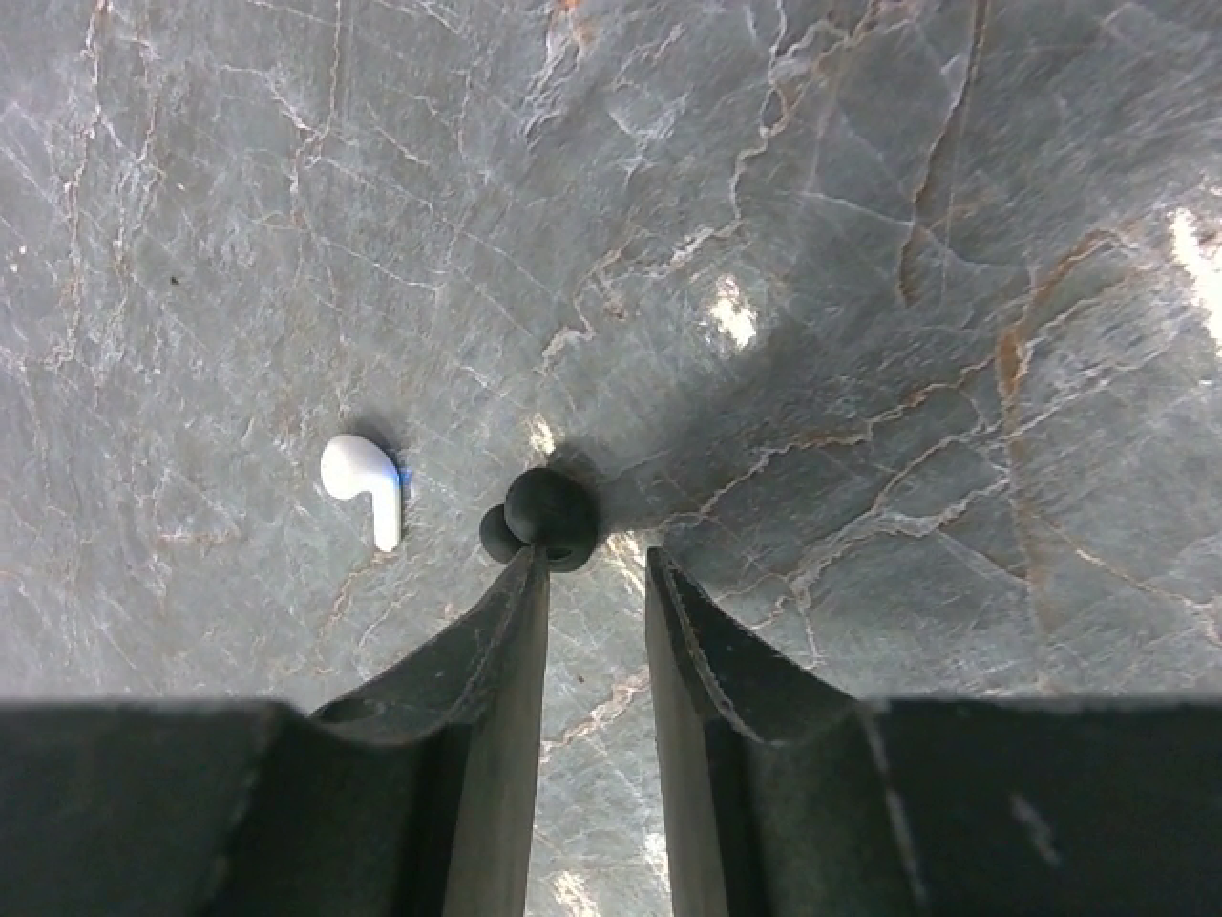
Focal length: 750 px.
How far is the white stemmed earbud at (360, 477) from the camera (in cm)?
17.7
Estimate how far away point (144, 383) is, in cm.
21.4
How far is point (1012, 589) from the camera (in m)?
0.120
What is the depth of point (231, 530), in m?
0.226
